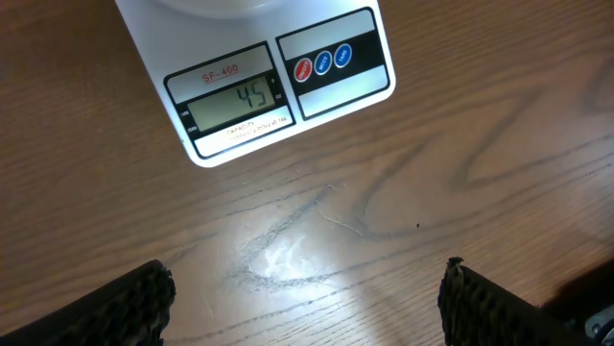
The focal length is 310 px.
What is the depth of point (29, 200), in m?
0.20
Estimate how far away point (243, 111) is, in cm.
20.0
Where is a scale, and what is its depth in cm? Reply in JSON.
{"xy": [259, 75], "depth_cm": 19.6}
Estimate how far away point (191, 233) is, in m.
0.22
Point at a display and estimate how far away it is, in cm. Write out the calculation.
Position in the image: (246, 99)
Endpoints: (193, 118), (269, 90)
Apparent span = √((269 − 193)² + (118 − 90)²) = 81 px
True span ≈ 5.1 cm
Depth = focal length × true span ÷ apparent span = 310 × 5.1 ÷ 81 = 19.5 cm
